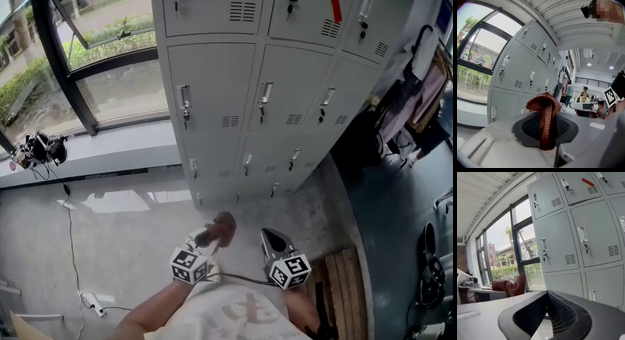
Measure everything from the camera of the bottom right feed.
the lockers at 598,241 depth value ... 40 centimetres
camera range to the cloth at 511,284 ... 15 centimetres
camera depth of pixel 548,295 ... 10 centimetres
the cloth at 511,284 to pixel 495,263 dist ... 278 centimetres
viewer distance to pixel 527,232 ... 167 centimetres
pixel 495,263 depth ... 248 centimetres
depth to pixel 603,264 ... 39 centimetres
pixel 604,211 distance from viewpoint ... 35 centimetres
